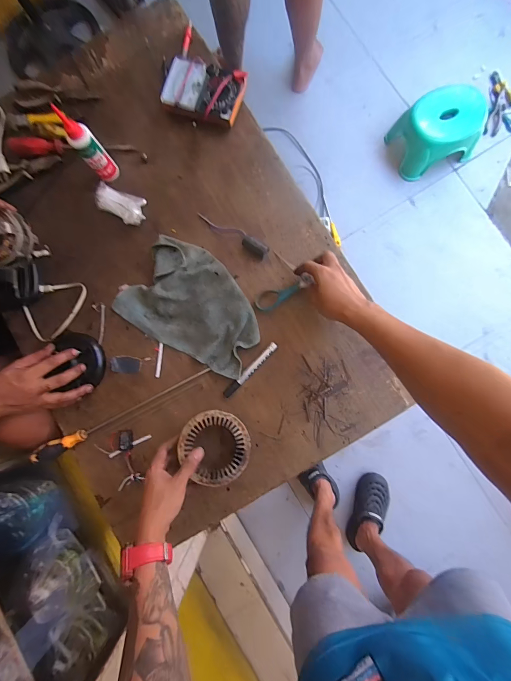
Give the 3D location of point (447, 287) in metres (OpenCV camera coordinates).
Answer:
(0.769, -0.211, 1.261)

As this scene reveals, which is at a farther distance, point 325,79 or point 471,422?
point 325,79

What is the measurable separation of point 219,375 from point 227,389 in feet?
0.10

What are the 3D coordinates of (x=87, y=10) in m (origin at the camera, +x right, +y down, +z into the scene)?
(-0.765, -1.503, 1.432)

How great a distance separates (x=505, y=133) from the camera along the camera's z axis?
4.307 feet

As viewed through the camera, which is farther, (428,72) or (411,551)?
(428,72)

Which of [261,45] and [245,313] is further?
[261,45]

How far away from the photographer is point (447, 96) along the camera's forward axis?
114.9cm

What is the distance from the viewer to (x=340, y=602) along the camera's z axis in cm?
57.4

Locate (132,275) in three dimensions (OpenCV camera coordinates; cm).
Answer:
(-25.1, -13.2, 64.0)

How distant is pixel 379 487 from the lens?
3.706 feet

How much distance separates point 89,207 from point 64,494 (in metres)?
0.67

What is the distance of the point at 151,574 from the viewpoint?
15.99 inches

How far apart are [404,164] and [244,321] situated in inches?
44.57

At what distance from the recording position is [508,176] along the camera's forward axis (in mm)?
1334

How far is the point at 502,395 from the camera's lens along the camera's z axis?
10.63 inches

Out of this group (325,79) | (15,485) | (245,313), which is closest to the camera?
(245,313)

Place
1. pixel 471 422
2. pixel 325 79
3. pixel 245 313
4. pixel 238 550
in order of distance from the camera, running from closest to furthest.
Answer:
pixel 471 422, pixel 245 313, pixel 238 550, pixel 325 79

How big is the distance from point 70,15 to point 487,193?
6.460ft

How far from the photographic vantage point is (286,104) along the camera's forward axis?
135.2cm

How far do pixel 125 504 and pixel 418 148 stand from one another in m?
1.49

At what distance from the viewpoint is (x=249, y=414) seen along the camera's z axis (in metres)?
0.59

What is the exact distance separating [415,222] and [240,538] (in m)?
1.38
